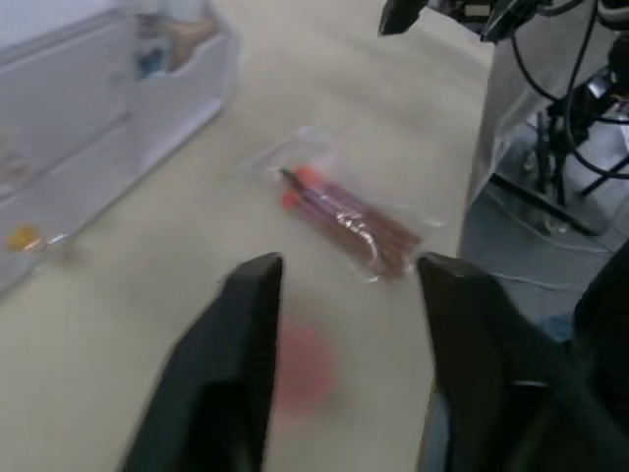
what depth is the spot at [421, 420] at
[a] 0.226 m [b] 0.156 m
[a] 0.226 m
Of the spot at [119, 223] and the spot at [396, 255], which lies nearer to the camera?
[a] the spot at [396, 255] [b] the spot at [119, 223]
[b] the spot at [119, 223]
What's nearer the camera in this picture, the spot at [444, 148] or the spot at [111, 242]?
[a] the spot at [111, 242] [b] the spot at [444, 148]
[a] the spot at [111, 242]
